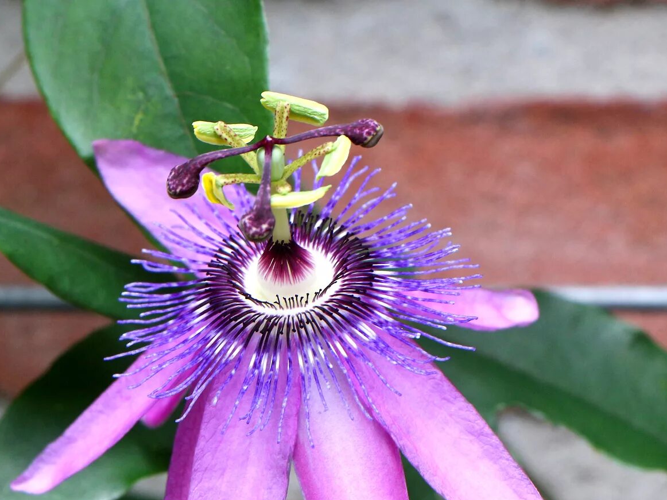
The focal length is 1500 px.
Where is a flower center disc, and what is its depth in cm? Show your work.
Position in the image: (288, 279)
Edge pixels: (241, 285), (334, 270)
Apparent size = sqrt((334 - 241)^2 + (285 - 270)^2) = 94 px
Physical size: about 1.4 cm
Distance from the camera = focal length * physical size / apparent size = 1500 * 1.4 / 94 = 22.3 cm
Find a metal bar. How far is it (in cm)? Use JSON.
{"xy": [43, 297], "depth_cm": 29.3}
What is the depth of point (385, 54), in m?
0.33
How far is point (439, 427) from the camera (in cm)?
20.0
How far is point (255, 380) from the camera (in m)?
0.21
